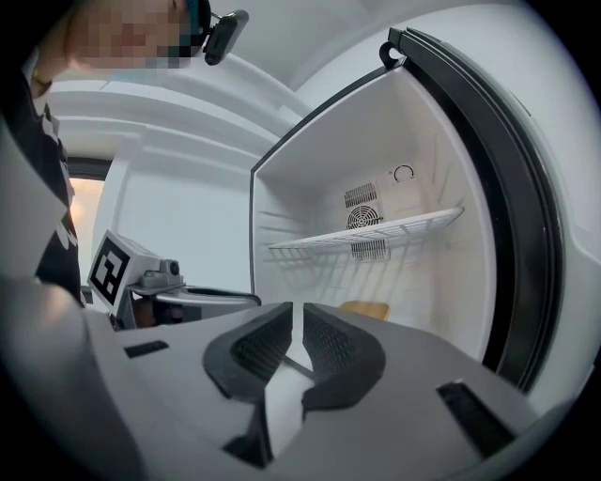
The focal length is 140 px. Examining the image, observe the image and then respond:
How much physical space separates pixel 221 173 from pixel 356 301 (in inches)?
39.65

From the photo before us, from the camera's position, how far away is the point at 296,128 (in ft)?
0.793

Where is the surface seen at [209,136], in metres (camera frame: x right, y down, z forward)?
(-0.638, -0.697, 0.764)

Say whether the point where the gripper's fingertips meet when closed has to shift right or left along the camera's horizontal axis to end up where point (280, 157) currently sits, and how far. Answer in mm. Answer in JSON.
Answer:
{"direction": "left", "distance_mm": 42}

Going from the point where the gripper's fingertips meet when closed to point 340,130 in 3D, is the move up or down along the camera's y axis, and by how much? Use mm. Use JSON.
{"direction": "up", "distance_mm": 255}

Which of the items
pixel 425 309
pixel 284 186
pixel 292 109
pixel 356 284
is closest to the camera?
pixel 425 309

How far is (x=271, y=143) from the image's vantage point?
1.002 metres

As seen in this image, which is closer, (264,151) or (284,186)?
(284,186)

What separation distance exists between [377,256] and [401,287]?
0.305 ft

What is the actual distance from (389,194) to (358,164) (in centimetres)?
10.8

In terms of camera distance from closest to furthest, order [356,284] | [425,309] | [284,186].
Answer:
[425,309], [356,284], [284,186]

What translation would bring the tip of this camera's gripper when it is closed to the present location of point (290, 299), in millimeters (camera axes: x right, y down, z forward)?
(-23, 117, 262)

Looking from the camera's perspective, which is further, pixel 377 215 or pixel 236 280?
pixel 236 280

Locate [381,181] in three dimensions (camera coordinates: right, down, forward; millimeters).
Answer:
(202, -140, 320)

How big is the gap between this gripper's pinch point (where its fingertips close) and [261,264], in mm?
242

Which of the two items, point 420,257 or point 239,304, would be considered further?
point 420,257

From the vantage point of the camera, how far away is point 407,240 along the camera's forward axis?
27.7cm

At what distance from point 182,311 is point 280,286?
274mm

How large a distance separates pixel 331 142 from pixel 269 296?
1.230 feet

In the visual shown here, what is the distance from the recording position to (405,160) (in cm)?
26.9

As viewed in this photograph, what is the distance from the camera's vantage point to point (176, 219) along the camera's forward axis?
60.5 cm

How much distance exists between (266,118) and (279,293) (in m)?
1.017

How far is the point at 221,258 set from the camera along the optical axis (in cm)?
74.1

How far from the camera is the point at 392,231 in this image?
21.2 cm

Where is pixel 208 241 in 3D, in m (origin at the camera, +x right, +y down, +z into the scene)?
(-0.517, 0.027, 0.710)

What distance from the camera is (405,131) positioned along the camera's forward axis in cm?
20.3

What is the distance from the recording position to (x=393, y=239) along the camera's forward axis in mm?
298
